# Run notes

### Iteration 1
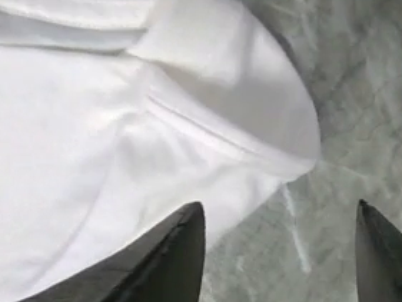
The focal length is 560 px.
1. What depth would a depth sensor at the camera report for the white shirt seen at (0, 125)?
About 22.0cm.

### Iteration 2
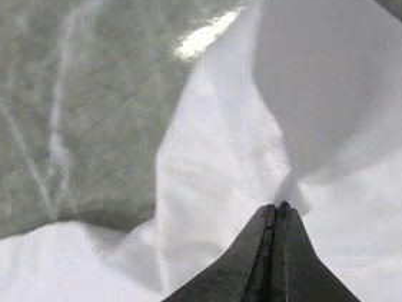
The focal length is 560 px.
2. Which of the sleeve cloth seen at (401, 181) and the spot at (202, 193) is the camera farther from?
The spot at (202, 193), it's more distant.
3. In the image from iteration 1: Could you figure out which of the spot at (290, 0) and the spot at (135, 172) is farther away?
The spot at (135, 172) is the more distant one.
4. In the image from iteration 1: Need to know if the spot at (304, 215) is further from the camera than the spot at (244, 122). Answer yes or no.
yes

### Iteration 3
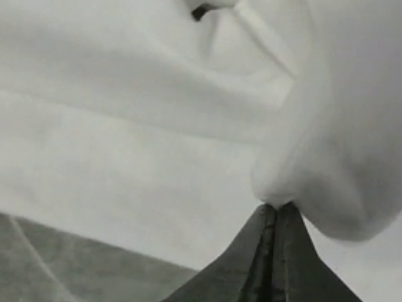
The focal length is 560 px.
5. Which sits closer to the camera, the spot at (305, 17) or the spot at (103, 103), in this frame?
The spot at (305, 17) sits closer.
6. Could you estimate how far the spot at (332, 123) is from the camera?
Maybe 13.9cm.
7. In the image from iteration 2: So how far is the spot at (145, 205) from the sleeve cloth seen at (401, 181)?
13.6cm or so.

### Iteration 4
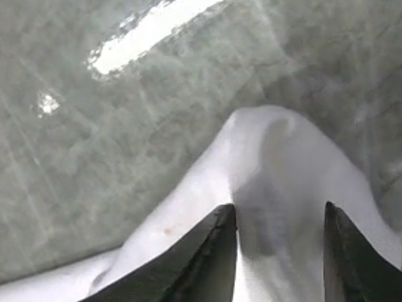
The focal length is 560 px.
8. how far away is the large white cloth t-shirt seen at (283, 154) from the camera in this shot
It's roughly 15.2cm from the lens.
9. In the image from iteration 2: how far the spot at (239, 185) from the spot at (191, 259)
Straight line: 4.8cm.
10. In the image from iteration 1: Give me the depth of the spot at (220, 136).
Maybe 19.0cm.
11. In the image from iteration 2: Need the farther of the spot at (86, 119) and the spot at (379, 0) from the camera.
I'd go with the spot at (86, 119).
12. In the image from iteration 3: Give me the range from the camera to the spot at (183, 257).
Depth: 19.3cm.
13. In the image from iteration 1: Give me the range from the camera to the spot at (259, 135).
Maybe 19.0cm.
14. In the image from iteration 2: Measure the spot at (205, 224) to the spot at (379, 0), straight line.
It comes to 12.2cm.
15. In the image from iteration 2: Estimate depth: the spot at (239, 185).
Somewhere near 23.5cm.
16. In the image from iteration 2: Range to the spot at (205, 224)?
It's roughly 25.0cm from the lens.
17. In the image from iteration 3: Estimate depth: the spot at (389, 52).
The spot at (389, 52) sits about 12.7cm away.
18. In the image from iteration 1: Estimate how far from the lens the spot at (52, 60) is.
Roughly 20.6cm.
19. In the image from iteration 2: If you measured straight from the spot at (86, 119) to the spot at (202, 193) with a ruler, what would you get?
I'd say 7.7cm.
